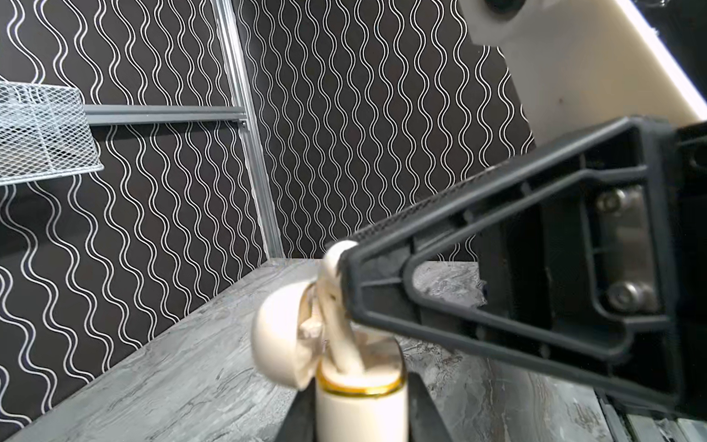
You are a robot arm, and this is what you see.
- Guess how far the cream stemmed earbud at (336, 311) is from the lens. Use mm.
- 75 millimeters
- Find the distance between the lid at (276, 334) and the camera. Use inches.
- 2.7 inches
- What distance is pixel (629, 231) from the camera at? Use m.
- 0.072 meters
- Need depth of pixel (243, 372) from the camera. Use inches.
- 18.6 inches
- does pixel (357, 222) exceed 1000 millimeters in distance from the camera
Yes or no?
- no
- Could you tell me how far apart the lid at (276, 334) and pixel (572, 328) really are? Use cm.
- 7.6 centimeters
